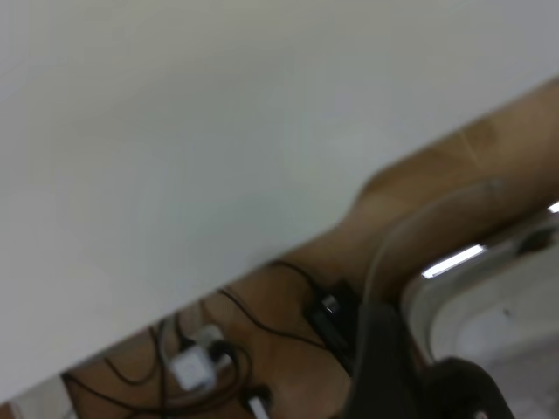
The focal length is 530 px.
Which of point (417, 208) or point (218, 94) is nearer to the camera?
point (218, 94)

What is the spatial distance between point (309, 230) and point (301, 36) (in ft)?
0.550

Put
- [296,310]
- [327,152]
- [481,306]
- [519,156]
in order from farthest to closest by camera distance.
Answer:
[296,310]
[519,156]
[481,306]
[327,152]

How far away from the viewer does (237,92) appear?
1.520 feet

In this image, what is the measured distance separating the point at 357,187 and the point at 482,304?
411 mm

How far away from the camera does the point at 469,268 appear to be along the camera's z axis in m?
0.944

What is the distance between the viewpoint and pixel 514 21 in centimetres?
45.2

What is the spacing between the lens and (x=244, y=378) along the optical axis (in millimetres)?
1535

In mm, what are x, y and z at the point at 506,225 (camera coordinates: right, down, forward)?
(560, 25, 1368)

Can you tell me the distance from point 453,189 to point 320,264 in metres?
0.390

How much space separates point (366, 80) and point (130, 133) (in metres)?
0.209

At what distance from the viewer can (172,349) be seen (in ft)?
5.121

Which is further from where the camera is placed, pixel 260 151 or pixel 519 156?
pixel 519 156

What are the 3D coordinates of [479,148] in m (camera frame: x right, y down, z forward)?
(0.493, -0.170, 1.365)

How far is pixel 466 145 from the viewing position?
1.367 m

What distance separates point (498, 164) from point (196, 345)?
3.139 feet

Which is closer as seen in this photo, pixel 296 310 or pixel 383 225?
pixel 383 225

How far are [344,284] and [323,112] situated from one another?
99.4cm

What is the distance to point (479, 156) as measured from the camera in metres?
1.366

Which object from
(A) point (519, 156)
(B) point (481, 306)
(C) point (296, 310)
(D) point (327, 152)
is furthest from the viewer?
(C) point (296, 310)

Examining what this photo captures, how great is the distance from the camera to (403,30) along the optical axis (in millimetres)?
457

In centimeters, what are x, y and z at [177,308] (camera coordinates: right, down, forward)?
(-9.3, 8.1, 46.5)

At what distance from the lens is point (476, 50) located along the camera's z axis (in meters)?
0.454
